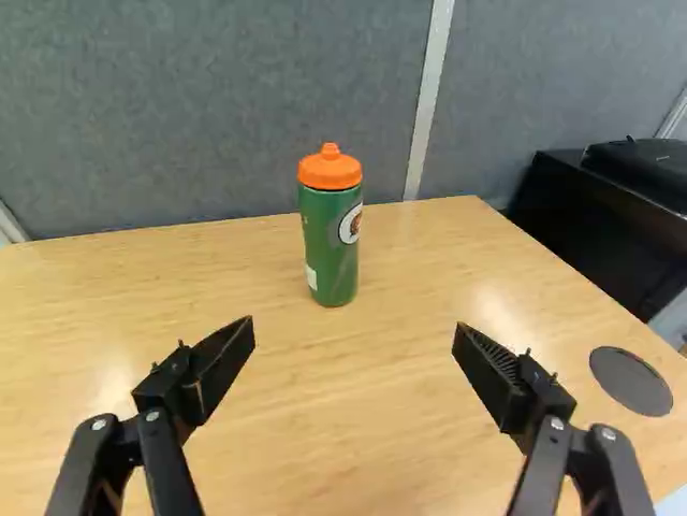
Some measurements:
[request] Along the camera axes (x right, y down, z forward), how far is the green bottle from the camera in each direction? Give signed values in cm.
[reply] [-3.8, -2.2, 30.8]
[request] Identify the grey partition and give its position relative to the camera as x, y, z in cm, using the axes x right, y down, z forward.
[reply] [-25.1, -27.1, 45.8]
